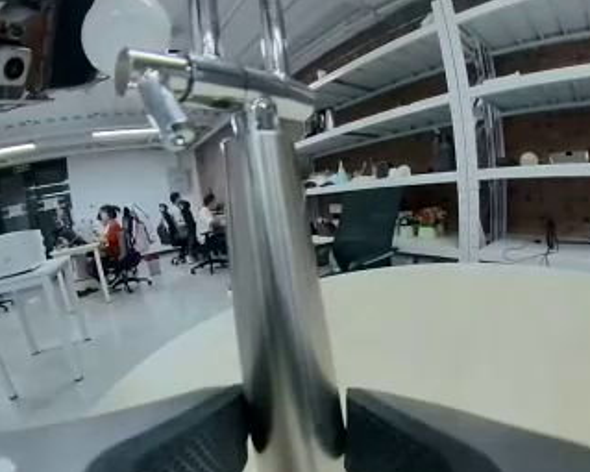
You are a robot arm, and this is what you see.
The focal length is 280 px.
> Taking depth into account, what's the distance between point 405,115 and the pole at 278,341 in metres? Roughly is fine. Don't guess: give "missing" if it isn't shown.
1.7
